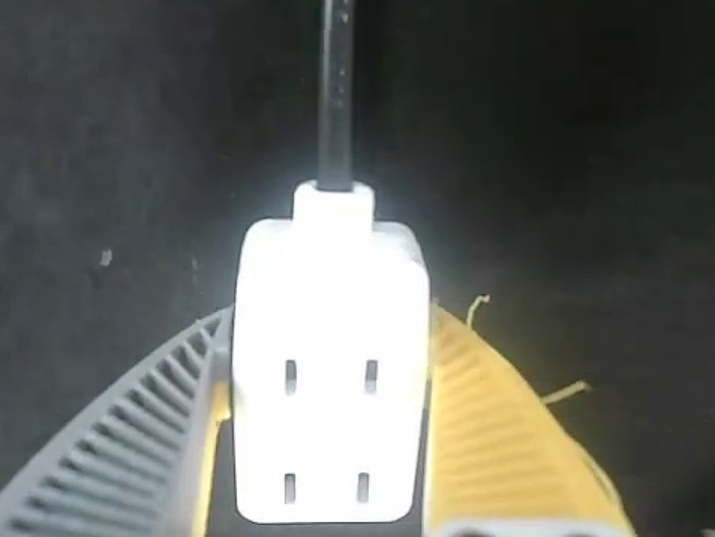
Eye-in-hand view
Prompt: Determine whether the spot at pixel [655, 339] or the white outlet socket at [330, 411] is closer to the camera.
Response: the white outlet socket at [330, 411]

Prompt: How far does the spot at pixel [564, 138] lie from the point of view of this shot?
Response: 12.5 cm

Prompt: Find the distance between the white outlet socket at [330, 411] and the spot at pixel [255, 161].
Response: 4.6 cm

Prompt: Depth-wise, which is further back, the spot at pixel [597, 189] or the spot at pixel [658, 441]?
Response: the spot at pixel [658, 441]

